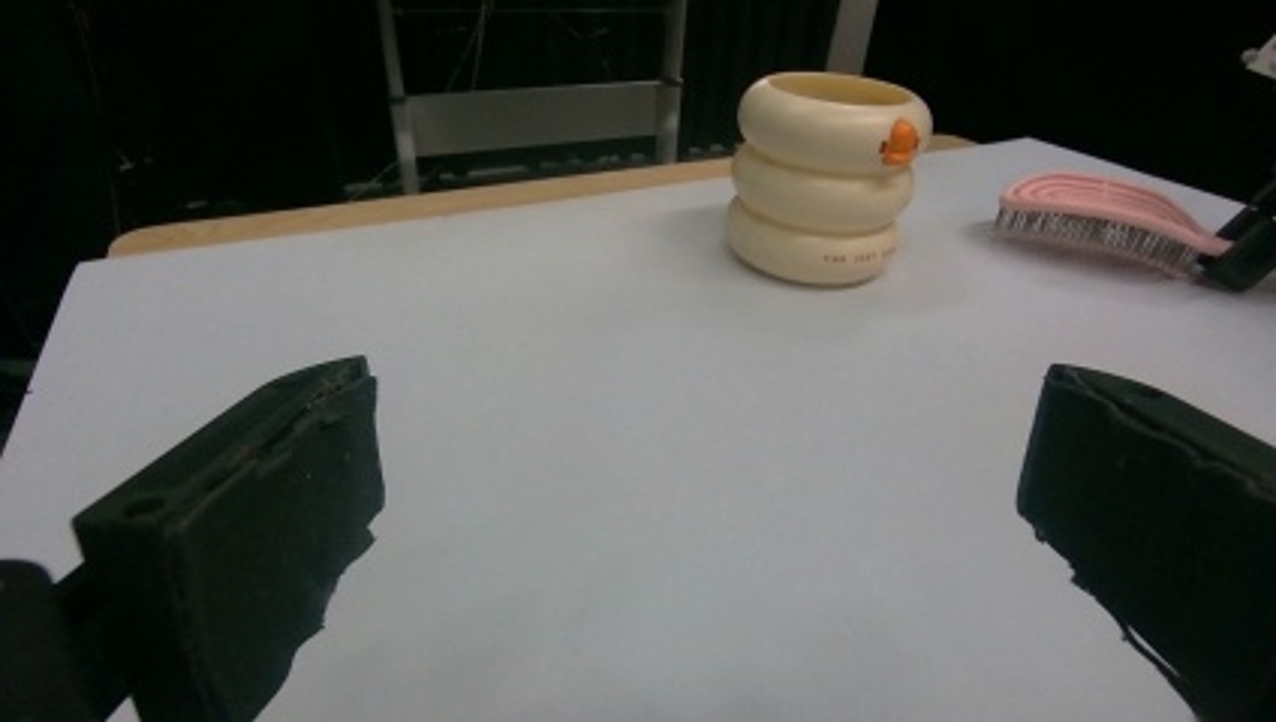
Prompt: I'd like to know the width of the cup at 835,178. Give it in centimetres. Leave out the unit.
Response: 9.9

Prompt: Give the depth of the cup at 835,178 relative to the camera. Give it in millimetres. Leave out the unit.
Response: 336

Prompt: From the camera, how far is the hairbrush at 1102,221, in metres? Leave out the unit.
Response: 0.414

